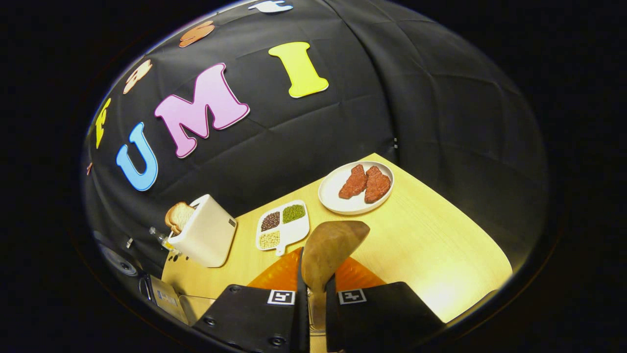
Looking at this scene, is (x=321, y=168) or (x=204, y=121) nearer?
(x=204, y=121)

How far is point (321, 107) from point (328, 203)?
1.400 ft

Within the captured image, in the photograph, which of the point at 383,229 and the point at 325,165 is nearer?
the point at 383,229

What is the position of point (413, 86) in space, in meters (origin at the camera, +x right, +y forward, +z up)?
(0.427, 0.462, 0.462)

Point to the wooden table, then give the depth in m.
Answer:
(431, 245), 0.195 m

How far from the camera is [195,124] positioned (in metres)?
0.430

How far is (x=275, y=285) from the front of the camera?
0.074 metres

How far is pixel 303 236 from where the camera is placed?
334 millimetres

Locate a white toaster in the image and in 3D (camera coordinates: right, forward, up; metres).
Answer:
(203, 238), at (-0.289, 0.313, -0.169)

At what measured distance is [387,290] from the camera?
57mm

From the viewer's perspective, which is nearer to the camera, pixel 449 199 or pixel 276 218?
pixel 276 218

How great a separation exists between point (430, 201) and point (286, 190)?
0.541 metres

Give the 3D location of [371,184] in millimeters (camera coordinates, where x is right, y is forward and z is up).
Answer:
(137, 367, -10)

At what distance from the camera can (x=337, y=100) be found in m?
0.565

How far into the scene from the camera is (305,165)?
0.646 m

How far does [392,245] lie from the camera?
237 millimetres

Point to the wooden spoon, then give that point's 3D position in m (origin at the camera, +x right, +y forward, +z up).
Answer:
(333, 245), at (0.011, 0.083, -0.041)

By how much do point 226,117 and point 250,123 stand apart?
0.328 ft

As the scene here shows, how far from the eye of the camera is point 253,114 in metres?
0.498

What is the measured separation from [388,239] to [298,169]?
474 millimetres
